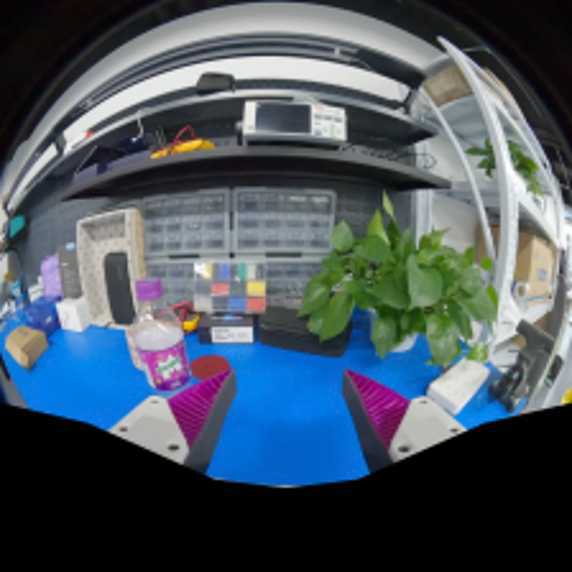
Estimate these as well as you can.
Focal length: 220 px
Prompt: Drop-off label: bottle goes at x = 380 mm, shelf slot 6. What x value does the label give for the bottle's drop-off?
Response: The label gives an x value of 380 mm.

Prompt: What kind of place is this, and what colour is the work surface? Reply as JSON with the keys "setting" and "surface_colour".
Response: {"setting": "indoor workbench", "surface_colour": "blue"}

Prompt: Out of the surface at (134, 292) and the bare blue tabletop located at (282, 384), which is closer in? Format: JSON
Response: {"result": "bare blue tabletop located at (282, 384)"}

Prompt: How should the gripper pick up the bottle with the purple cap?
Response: Grip it gently around the body and keep it upright so that it isn't crushed or tipped over.

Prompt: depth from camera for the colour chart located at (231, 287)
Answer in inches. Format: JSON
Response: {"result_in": 22.2}

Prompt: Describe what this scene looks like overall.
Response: It is a cluttered workbench seen through a wide fisheye lens, with two gripper fingers reaching in from below. A bottle, some boxes and a leafy plant stand on the bench in front of clear storage drawers. Dark shelves above hold electronic equipment, and a white shelving unit stands on the right.

